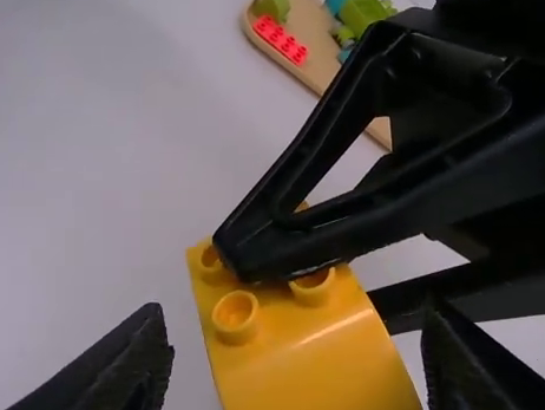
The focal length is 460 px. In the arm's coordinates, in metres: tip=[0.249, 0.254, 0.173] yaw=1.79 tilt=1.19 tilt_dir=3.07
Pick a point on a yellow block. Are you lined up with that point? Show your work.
Yellow block: pixel (315, 377)
Going straight down, the gripper lands at: (296, 327)
Error right in the picture ≈ -0.004 m
Error up in the picture ≈ -0.011 m
Picture right, in the arm's axes = (cos(yaw), sin(yaw)) = (cos(1.79), sin(1.79)) = (-0.217, 0.976)
Picture up, in the arm's axes = (-sin(yaw), cos(yaw)) = (-0.976, -0.217)
Move = error right × picture right + error up × picture up = -0.004 × (-0.217, 0.976) + (-0.011) × (-0.976, -0.217) = (0.012, -0.002) m
New position = tip + move = (0.249, 0.254) + (0.012, -0.002) = (0.261, 0.252) m
Distance to move = √(0.012² + (-0.002)²) = 0.012 m
Lined up (within 0.02 m)? 0.012 < 0.02, so yes
